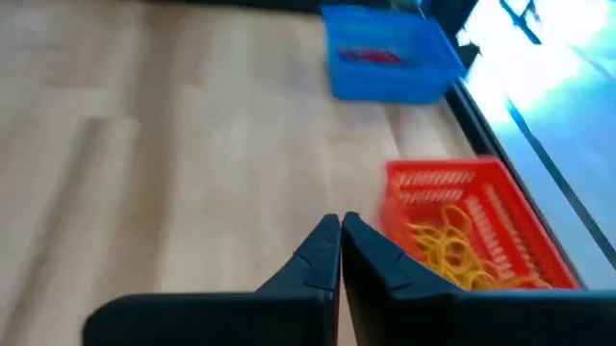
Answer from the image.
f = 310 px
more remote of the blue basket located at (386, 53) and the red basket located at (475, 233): blue basket
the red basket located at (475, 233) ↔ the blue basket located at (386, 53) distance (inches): 10.5
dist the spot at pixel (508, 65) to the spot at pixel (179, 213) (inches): 103.1
